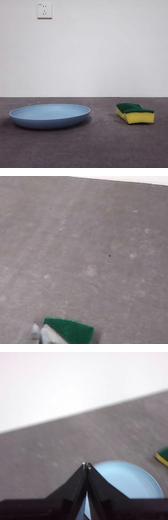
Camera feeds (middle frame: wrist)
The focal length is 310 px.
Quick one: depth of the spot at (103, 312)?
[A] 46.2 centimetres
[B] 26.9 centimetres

A

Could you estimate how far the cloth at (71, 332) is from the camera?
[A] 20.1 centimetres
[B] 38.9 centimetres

B

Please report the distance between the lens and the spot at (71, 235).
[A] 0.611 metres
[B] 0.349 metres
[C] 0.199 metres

A

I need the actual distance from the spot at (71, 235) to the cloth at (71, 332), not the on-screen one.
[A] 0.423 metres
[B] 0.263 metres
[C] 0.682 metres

B

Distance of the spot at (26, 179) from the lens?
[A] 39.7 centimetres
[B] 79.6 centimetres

B

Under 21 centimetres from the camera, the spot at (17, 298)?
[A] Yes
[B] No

B

